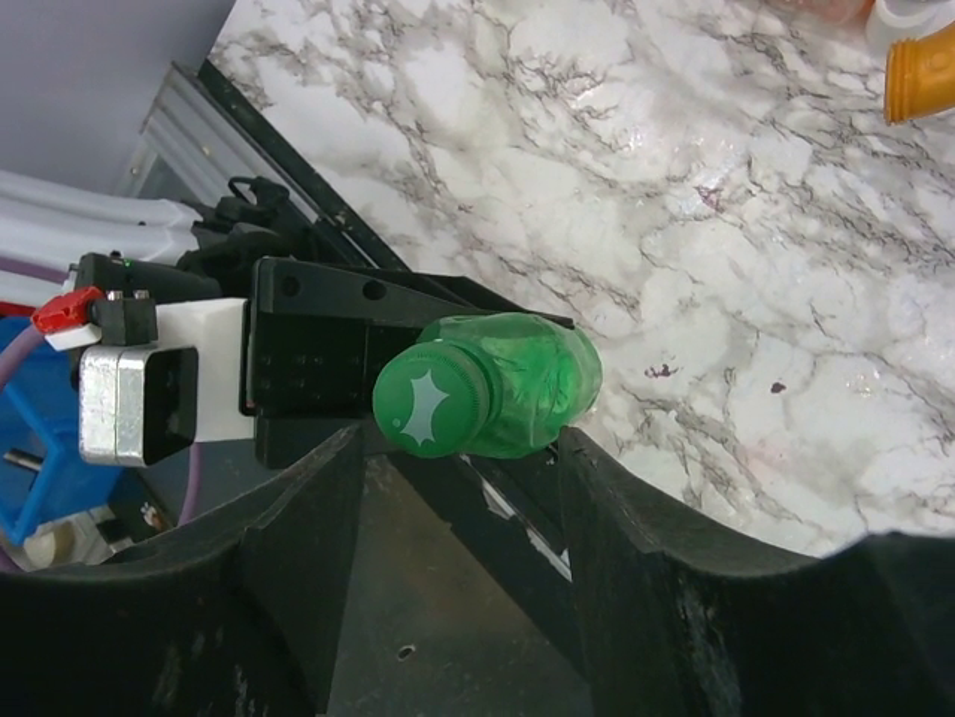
<question>Does pushing the gripper 2 inches ahead make its fingertips undershoot the green bottle located at column 488, row 387? Return a boolean.</question>
<answer>false</answer>
<question>Relative to where the white cap located at column 893, row 23 is, is the green cap located at column 433, row 392 closer to the lens or farther from it?</question>
<answer>closer</answer>
<question>Given a maximum fingertip travel of 4 inches, is the orange bottle located at column 919, row 67 within reach of the gripper? Return a boolean.</question>
<answer>false</answer>
<question>Pretend the robot grabs the orange bottle located at column 919, row 67 and brings it to the green cap located at column 433, row 392. Does the gripper carry it left or right in the frame?</question>
<answer>left</answer>
